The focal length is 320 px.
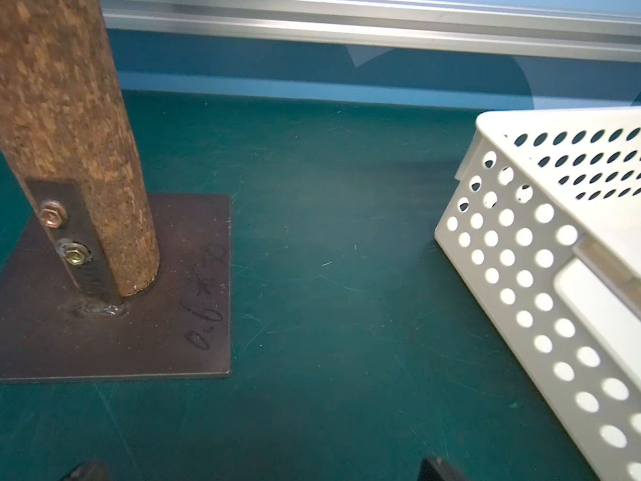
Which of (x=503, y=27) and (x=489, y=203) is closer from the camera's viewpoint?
(x=489, y=203)

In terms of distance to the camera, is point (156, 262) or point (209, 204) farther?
point (209, 204)

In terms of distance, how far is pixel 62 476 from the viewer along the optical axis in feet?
0.360

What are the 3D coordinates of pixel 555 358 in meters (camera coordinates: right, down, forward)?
(0.113, 0.055, 0.174)

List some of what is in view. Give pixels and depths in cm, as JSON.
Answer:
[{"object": "tree trunk", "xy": [45, 119], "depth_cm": 9.7}]

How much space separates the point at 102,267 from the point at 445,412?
0.184 meters

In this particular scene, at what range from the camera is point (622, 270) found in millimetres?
140

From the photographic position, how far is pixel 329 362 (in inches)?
6.83

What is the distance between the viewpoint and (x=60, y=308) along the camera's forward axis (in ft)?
0.509

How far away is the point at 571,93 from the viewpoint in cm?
44.2

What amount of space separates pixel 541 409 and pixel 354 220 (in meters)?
0.151

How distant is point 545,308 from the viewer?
0.181 meters

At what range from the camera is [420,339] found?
19.6cm

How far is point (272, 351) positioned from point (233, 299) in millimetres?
39

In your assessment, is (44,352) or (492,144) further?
(492,144)

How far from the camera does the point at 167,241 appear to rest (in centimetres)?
20.0

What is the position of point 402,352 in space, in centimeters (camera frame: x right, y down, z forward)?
(4.5, 6.0, 18.7)

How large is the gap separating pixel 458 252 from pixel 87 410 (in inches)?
9.17
